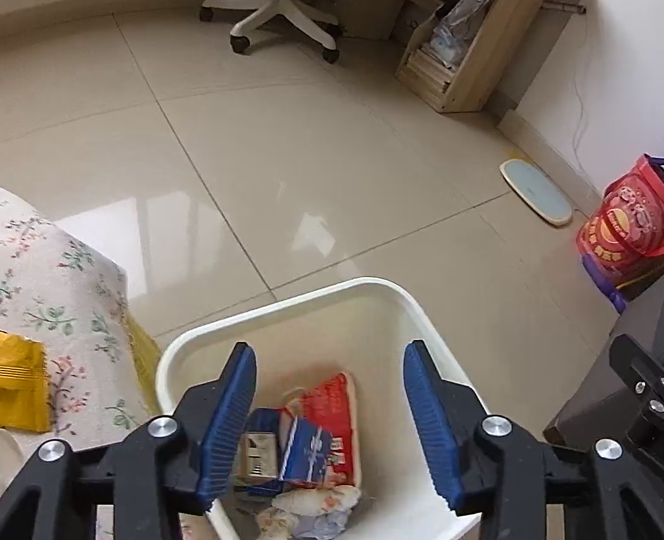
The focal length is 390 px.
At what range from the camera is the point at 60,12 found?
3.053 ft

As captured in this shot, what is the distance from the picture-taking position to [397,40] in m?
1.587

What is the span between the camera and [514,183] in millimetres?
1071

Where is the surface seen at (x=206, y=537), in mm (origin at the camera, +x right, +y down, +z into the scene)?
(-78, 170, 194)

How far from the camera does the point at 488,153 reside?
1159 millimetres

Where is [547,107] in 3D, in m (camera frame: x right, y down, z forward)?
(0.769, -0.570, 1.146)

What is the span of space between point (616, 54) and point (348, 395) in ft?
4.269

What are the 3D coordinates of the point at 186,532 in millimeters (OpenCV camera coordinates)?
(-87, 160, 185)

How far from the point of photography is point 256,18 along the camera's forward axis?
107.6 cm

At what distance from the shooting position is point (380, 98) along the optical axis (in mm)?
1145

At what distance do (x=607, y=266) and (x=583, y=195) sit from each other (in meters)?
0.354

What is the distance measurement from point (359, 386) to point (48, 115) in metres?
0.903

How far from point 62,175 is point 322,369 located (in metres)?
0.633

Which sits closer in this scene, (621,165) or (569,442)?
(569,442)

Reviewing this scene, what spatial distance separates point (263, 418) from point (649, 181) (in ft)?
3.438

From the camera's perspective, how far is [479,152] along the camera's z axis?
3.748 feet

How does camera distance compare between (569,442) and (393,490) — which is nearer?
(393,490)

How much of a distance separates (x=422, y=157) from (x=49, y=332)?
37.96 inches

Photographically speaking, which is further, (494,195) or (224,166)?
(494,195)

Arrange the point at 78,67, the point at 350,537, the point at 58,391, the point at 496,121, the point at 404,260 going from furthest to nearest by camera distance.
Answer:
the point at 496,121, the point at 78,67, the point at 404,260, the point at 350,537, the point at 58,391

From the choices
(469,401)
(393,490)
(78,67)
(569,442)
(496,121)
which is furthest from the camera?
(496,121)

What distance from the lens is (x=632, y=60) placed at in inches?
32.44

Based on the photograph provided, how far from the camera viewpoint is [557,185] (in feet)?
3.967
